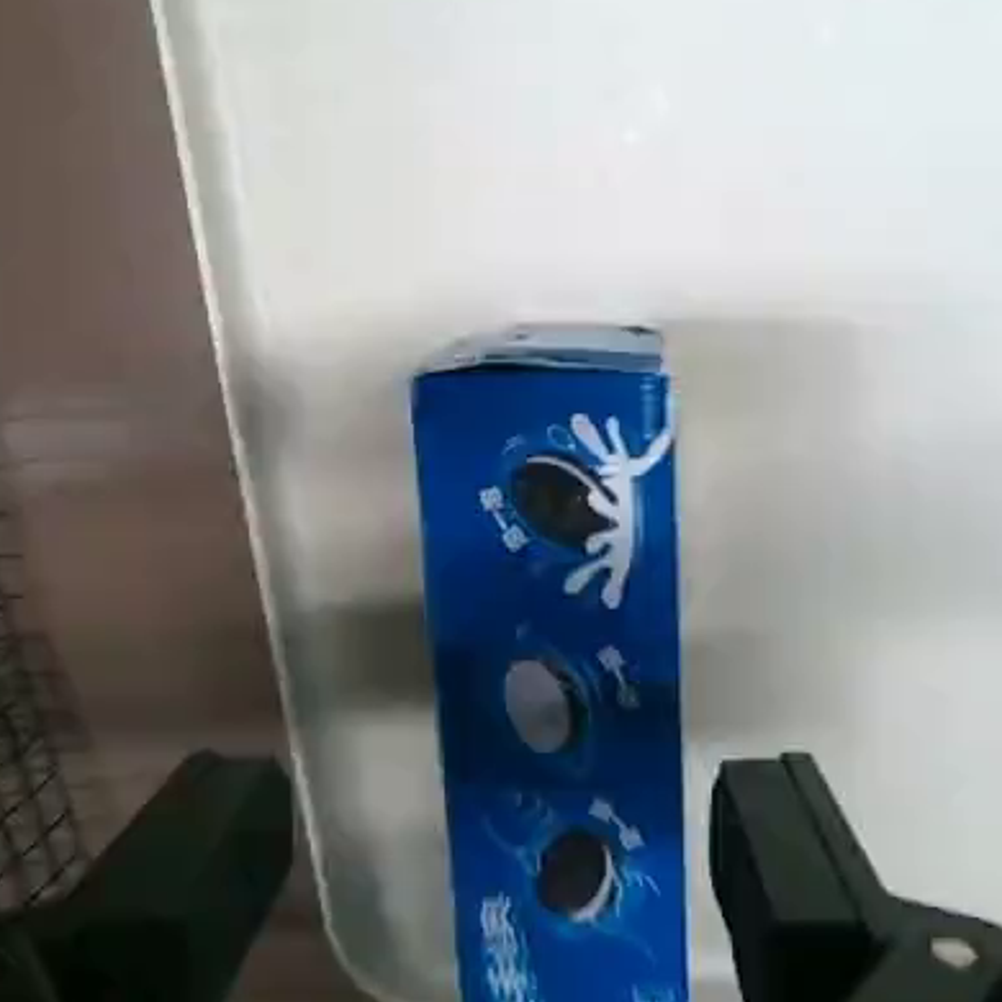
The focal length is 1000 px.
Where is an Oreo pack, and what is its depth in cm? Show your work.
Pixel: (556, 712)
Endpoints: (437, 702), (679, 696)
Size in the image = √((679 - 437)² + (702 - 696)²) = 242 px
Physical size ≈ 5.1 cm
Distance from the camera = focal length × physical size / size in the image = 1000 × 5.1 / 242 = 21.1 cm
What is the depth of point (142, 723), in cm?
29.6
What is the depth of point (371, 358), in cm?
26.2
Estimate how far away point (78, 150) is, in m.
0.259
